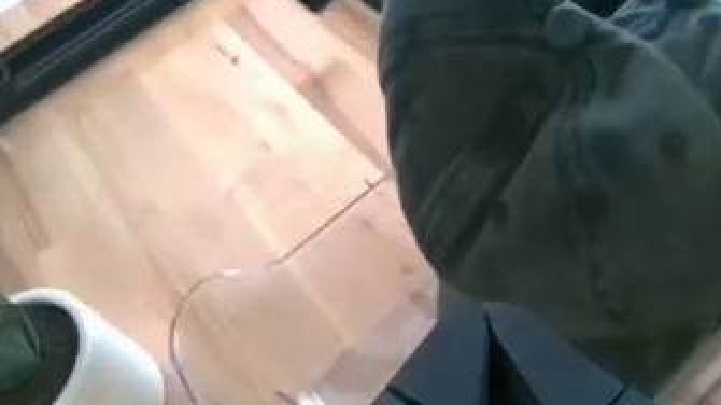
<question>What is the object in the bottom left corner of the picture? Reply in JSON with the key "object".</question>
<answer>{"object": "white pot with something dark green in it"}</answer>
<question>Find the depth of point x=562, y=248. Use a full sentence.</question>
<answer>From the lens, point x=562, y=248 is about 0.228m away.</answer>
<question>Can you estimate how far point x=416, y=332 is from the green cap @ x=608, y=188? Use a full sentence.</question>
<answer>The estimated distance from point x=416, y=332 to the green cap @ x=608, y=188 is 0.205m.</answer>
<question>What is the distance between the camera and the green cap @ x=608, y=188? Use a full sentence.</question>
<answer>The photo places the green cap @ x=608, y=188 at a depth of 0.212m.</answer>
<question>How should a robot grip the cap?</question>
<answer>Gently pinch a fold of the fabric.</answer>
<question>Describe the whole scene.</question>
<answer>A dark, worn-looking cap fills much of the right side, above a pale wooden surface. A thin, curved wire or cord-like line runs across the wood, and a white pot sits in the bottom left corner. Black objects show at the top left and along the bottom.</answer>
